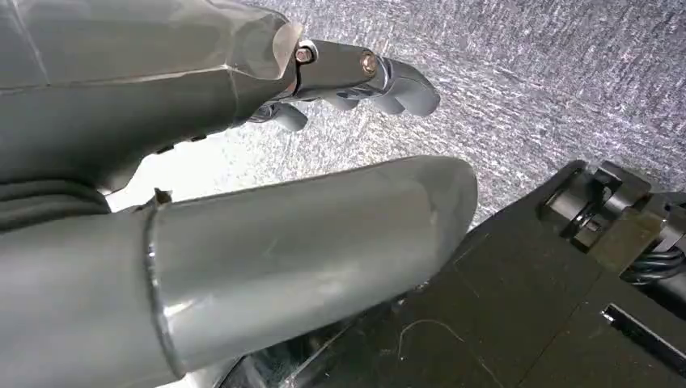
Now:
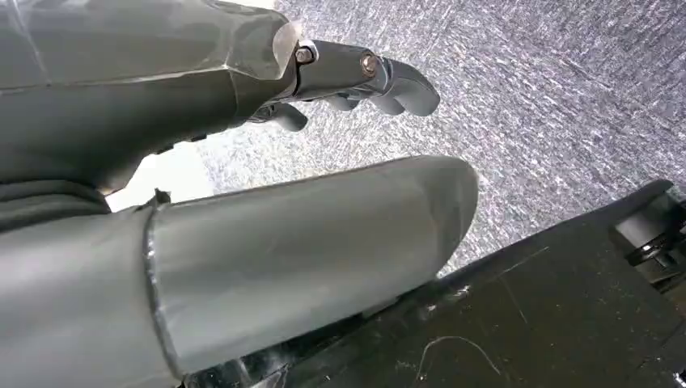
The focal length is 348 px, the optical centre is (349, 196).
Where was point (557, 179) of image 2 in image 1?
[518, 174]
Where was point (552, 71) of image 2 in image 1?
[489, 80]
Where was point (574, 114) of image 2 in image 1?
[518, 114]
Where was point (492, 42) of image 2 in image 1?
[431, 65]
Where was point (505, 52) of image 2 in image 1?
[445, 72]
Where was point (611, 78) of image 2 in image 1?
[540, 77]
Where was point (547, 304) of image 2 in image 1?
[494, 279]
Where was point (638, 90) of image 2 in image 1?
[564, 83]
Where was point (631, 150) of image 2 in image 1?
[573, 136]
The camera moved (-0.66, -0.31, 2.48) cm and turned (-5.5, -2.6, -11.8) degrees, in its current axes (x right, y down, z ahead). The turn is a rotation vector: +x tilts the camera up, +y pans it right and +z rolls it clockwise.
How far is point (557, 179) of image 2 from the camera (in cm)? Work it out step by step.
Same point in image 1: (518, 174)
Lens distortion: small
With the camera's turn undone = (518, 174) rotated by (5.5, 2.6, 11.8) degrees = (543, 177)
Disparity in x = 543 - 557 = -14 px
Pixels from centre = 543 - 349 = 194 px
Depth = (focal length · move right - pixels from centre · move ahead) / disparity = (348 · (-0.66) - 194 · 2.48) / (-14) = (-229.68 - 481.12) / (-14) = -710.8 / (-14) = 50.8 cm
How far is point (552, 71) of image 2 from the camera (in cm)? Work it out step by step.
Same point in image 1: (489, 80)
Lens distortion: small
With the camera's turn undone = (489, 80) rotated by (5.5, 2.6, 11.8) degrees = (538, 74)
Disparity in x = 538 - 552 = -14 px
Pixels from centre = 538 - 349 = 189 px
Depth = (focal length · move right - pixels from centre · move ahead) / disparity = (348 · (-0.66) - 189 · 2.48) / (-14) = (-229.68 - 468.72) / (-14) = -698.4 / (-14) = 49.9 cm
